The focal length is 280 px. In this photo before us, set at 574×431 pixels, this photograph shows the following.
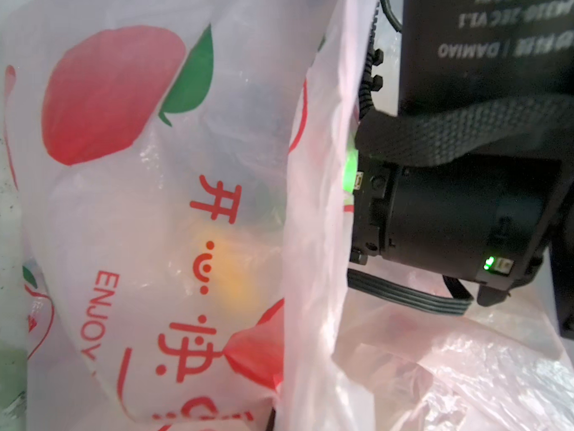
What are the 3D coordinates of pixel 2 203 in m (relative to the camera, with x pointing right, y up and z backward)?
(-0.158, 0.006, -0.157)

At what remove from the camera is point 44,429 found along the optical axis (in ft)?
0.420

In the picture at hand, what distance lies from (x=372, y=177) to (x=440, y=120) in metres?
0.031

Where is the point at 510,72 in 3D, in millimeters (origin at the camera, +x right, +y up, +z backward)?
(49, 29, -66)

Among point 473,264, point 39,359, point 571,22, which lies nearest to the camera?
point 571,22

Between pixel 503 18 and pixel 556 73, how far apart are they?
1.5 centimetres

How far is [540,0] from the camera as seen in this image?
0.193ft

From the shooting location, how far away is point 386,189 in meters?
0.096

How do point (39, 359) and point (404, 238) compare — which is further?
point (39, 359)

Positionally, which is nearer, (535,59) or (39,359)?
(535,59)

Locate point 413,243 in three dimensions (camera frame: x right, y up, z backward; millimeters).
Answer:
(43, -9, -95)

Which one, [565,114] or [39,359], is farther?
[39,359]

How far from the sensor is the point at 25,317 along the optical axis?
0.476 feet

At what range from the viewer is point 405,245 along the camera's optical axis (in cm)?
9.7

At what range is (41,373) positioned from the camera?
0.137 m

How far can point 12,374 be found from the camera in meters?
0.134

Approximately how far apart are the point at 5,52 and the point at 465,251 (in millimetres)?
262

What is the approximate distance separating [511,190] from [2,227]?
232mm

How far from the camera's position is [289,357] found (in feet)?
0.203

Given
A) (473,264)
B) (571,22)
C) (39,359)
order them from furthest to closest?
(39,359), (473,264), (571,22)

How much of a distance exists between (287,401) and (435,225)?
0.067 metres

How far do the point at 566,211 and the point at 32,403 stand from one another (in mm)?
238

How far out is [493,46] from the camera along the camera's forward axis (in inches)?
2.61
